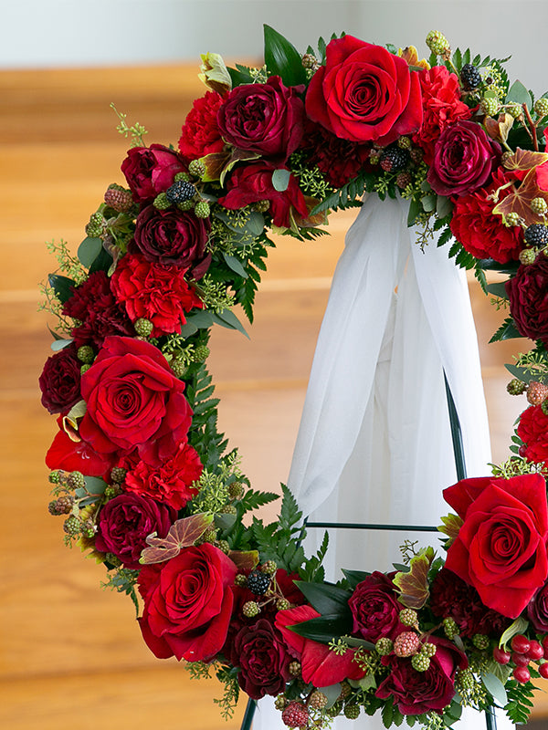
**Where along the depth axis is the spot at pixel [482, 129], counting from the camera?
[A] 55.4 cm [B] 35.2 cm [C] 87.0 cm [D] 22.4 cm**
[C] 87.0 cm

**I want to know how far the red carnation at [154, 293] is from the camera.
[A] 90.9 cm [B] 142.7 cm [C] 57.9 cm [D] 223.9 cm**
[A] 90.9 cm

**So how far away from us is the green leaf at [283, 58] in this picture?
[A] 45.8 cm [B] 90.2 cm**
[B] 90.2 cm

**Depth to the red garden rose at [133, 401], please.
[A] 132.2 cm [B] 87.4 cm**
[B] 87.4 cm

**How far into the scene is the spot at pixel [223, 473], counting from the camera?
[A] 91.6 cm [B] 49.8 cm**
[A] 91.6 cm

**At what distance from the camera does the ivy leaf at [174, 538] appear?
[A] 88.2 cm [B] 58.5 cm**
[A] 88.2 cm

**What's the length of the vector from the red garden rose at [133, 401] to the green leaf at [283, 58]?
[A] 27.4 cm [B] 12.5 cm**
[A] 27.4 cm

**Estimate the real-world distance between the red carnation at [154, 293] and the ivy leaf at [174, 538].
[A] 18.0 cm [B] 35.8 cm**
[A] 18.0 cm

